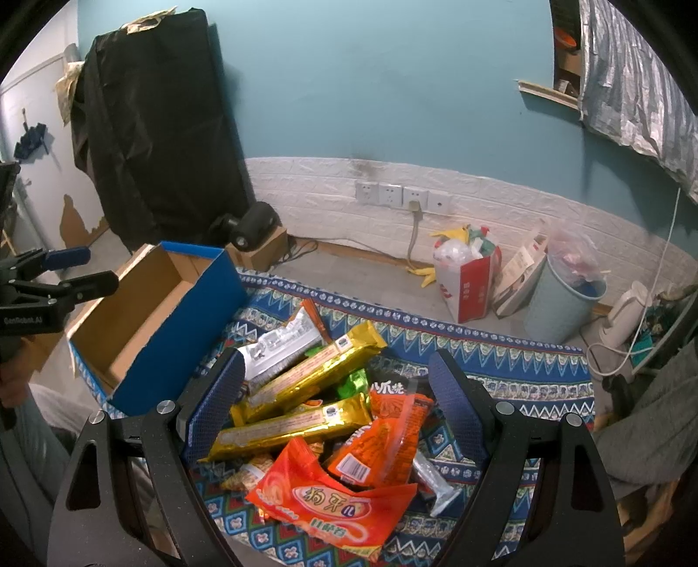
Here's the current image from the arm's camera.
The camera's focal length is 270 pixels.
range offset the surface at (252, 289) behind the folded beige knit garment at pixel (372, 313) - not in the image
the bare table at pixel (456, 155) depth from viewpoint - not found
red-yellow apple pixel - not in frame
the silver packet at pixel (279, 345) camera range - 34.3cm
